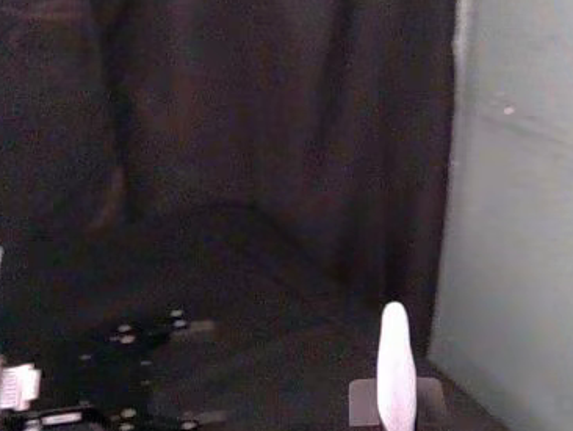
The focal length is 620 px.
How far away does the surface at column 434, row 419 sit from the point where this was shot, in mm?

143mm.

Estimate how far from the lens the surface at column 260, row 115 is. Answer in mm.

927mm.

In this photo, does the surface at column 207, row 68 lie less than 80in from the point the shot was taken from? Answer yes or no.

Yes.

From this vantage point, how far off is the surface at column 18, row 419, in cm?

45.5cm.

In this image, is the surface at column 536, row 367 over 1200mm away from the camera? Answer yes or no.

No.

